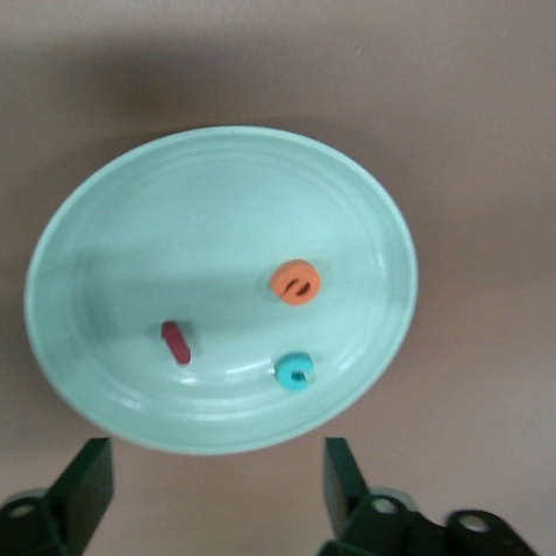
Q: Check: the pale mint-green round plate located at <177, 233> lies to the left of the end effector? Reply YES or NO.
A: YES
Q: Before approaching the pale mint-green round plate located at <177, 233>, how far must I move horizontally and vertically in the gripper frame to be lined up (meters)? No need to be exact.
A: left: 0.02 m, up: 0.08 m
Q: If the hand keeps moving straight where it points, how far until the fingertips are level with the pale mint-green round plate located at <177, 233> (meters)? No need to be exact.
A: roughly 0.07 m
